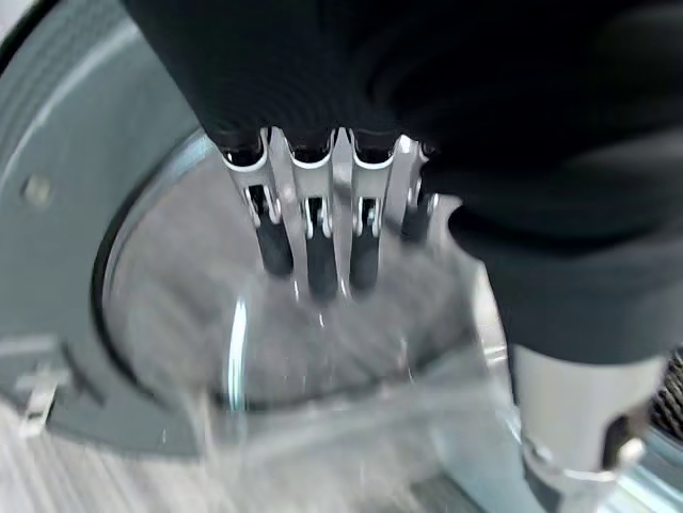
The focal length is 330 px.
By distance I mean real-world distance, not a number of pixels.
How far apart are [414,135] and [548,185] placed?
0.031 meters

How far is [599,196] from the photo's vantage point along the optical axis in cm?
4.6

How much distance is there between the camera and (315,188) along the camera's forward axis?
14.2 cm

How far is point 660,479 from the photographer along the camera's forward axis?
1.133 ft

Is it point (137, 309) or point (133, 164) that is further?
point (137, 309)

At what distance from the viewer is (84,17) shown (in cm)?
13.9

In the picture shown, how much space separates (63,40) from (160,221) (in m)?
0.095

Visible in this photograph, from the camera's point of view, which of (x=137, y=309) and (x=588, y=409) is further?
(x=137, y=309)

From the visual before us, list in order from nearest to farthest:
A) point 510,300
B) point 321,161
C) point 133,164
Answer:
point 510,300 < point 321,161 < point 133,164

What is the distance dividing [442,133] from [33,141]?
199 mm

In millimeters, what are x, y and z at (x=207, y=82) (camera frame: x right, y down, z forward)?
(-32, -44, 77)

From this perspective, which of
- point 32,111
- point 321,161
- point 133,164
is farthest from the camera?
point 133,164

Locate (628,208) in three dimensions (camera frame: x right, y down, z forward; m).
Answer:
(0.038, -0.009, 0.046)

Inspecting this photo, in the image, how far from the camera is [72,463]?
1.558 ft

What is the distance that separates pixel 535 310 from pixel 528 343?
10mm

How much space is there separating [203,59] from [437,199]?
133 mm

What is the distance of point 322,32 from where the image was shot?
0.060 metres

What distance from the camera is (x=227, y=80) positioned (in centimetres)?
7.6

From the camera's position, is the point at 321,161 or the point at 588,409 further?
the point at 321,161

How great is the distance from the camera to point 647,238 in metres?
0.048

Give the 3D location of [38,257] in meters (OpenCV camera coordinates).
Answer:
(-0.176, -0.010, 0.190)

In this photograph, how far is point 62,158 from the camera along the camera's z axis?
0.169m

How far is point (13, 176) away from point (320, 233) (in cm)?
15.5
